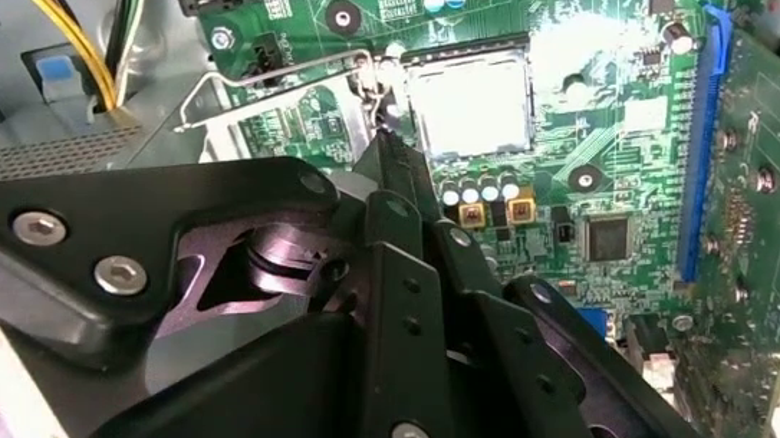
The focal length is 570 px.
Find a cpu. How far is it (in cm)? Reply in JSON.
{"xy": [471, 108], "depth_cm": 19.3}
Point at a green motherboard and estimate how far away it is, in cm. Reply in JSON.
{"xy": [583, 81], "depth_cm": 18.7}
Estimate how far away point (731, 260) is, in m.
0.18
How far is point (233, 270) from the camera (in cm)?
11.3
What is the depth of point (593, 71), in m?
0.19
